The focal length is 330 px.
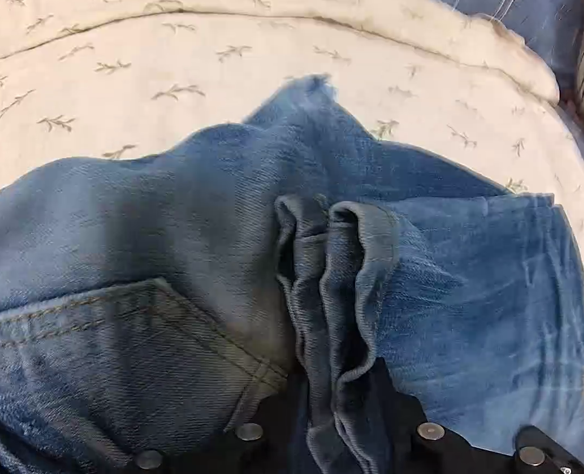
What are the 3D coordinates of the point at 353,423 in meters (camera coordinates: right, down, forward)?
(0.018, 0.058, 0.091)

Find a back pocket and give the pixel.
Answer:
(87,349)

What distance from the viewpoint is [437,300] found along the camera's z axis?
12.4 centimetres

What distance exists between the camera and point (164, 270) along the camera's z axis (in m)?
0.103

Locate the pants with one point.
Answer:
(335, 304)

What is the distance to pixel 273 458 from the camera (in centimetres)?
6.5

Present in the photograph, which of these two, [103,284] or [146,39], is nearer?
[103,284]

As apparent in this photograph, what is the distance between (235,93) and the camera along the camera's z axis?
15.9cm

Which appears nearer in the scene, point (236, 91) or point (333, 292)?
point (333, 292)

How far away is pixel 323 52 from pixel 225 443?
217 millimetres

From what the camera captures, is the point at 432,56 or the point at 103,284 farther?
the point at 432,56

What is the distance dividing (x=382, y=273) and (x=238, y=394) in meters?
0.064

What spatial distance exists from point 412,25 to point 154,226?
11.20 inches

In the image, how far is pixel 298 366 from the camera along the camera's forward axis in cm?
11.4

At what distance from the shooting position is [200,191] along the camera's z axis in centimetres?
11.2

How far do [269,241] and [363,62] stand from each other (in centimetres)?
16.1

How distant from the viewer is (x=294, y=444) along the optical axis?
0.071m

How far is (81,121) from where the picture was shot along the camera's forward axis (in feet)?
0.426

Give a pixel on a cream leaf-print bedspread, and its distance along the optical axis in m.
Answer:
[168, 51], 0.163 m

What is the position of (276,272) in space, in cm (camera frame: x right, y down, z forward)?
(-0.5, 1.2, 11.6)
